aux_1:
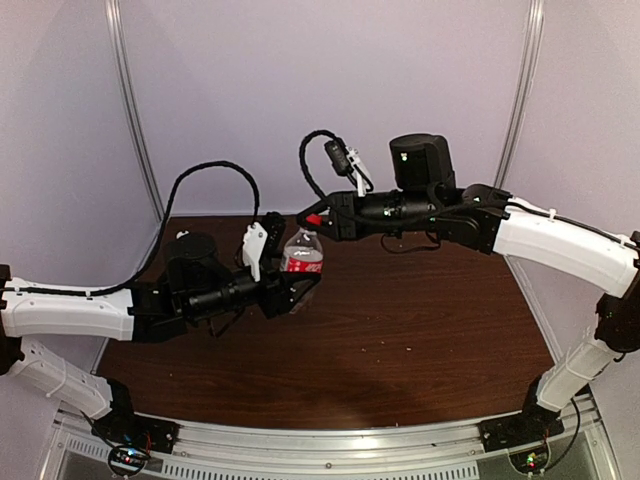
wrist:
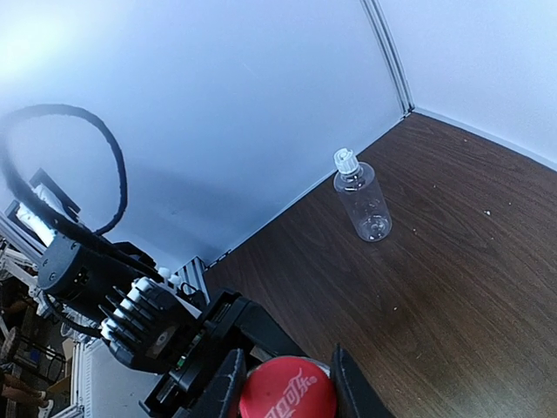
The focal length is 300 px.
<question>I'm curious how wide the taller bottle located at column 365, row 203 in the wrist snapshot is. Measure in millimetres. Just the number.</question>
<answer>69</answer>
